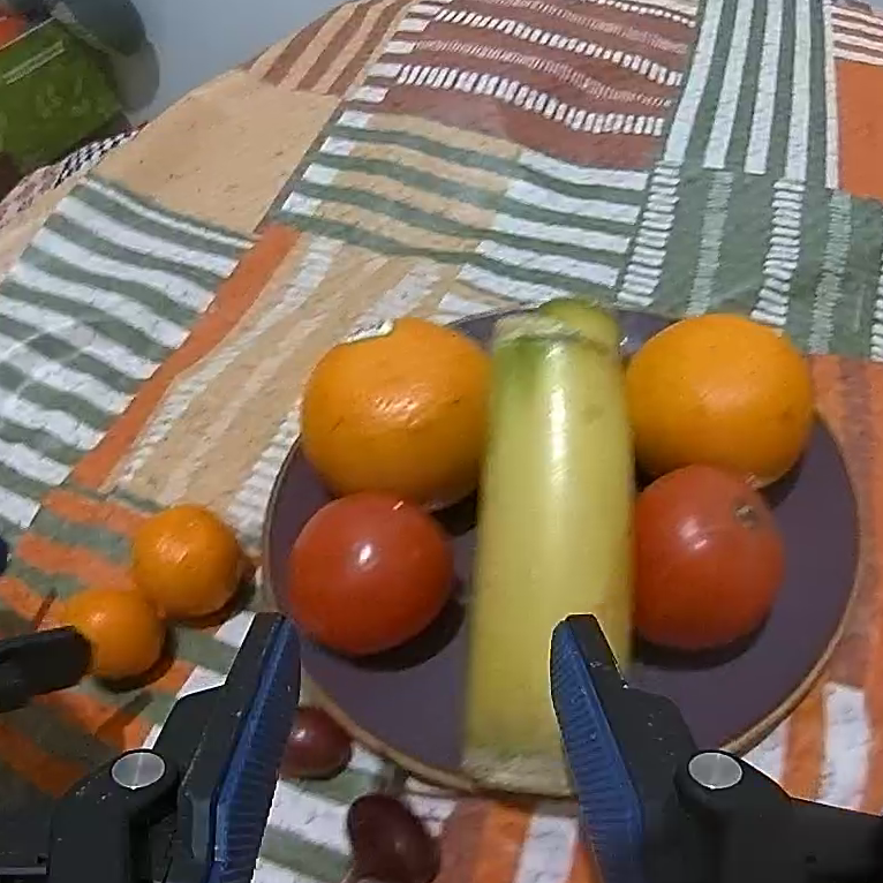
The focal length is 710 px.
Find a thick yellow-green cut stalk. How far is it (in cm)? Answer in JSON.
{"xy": [558, 451], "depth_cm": 16.2}
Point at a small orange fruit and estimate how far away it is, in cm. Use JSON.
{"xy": [187, 560], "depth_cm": 21.2}
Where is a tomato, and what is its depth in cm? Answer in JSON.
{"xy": [706, 538], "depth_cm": 16.5}
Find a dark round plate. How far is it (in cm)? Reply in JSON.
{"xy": [398, 700], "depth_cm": 18.8}
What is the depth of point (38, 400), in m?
0.316
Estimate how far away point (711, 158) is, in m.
0.356
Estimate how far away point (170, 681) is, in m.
0.211
